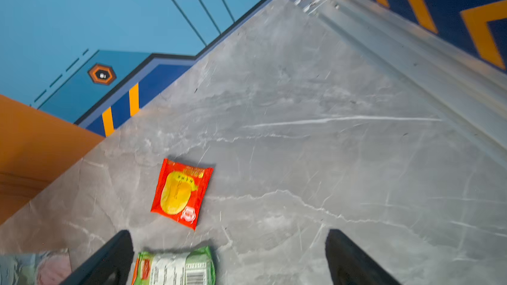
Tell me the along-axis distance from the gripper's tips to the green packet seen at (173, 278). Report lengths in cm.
9.2 cm ahead.

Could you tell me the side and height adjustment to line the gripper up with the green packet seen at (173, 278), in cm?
Adjust 7.4 cm to the left and 20.0 cm down.

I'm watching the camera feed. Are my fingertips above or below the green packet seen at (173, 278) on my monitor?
The fingertips appear above the green packet seen at (173, 278) in the photo.

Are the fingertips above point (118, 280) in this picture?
Yes.

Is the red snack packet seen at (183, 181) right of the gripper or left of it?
Left, that's it.

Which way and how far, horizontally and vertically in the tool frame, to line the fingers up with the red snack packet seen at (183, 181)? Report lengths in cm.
The sideways and vertical offset from the gripper's axis to the red snack packet seen at (183, 181) is 7.3 cm to the left and 12.9 cm down.

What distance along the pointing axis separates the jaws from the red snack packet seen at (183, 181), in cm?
Around 18.7 cm forward.

